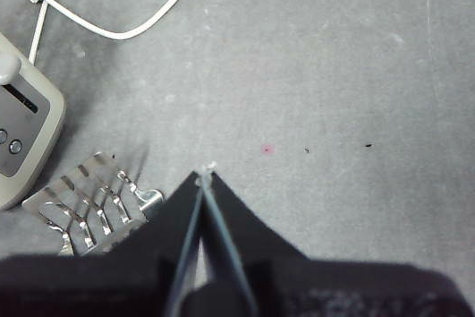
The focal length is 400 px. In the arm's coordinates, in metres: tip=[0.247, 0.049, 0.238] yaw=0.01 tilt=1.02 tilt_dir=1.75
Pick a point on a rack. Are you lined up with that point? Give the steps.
Rack: pixel (91, 201)
Going straight down, the gripper lands at: (282, 302)
Offset right in the image ≈ -0.169 m
Offset up in the image ≈ 0.089 m
Image right, in the arm's axes = (cos(yaw), sin(yaw)) = (cos(0.01), sin(0.01)) = (1.000, 0.010)
Image up, in the arm's axes = (-sin(yaw), cos(yaw)) = (-0.010, 1.000)
Move = offset right × image right + offset up × image up = -0.169 × (1.000, 0.010) + 0.089 × (-0.010, 1.000) = (-0.170, 0.087) m
New position = tip + move = (0.247, 0.049) + (-0.170, 0.087) = (0.077, 0.136) m
Length of the move = √((-0.170)² + 0.087²) = 0.191 m
Lined up (within 0.02 m)? 0.191 ≥ 0.02, so no
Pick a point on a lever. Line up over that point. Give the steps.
Lever: pixel (0, 68)
Going straight down, the gripper lands at: (282, 302)
Offset right in the image ≈ -0.195 m
Offset up in the image ≈ 0.152 m
Image right, in the arm's axes = (cos(yaw), sin(yaw)) = (cos(0.01), sin(0.01)) = (1.000, 0.010)
Image up, in the arm's axes = (-sin(yaw), cos(yaw)) = (-0.010, 1.000)
Move = offset right × image right + offset up × image up = -0.195 × (1.000, 0.010) + 0.152 × (-0.010, 1.000) = (-0.197, 0.150) m
New position = tip + move = (0.247, 0.049) + (-0.197, 0.150) = (0.050, 0.199) m
Length of the move = √((-0.197)² + 0.150²) = 0.248 m
Lined up before moving (within 0.02 m)? 0.248 ≥ 0.02, so no
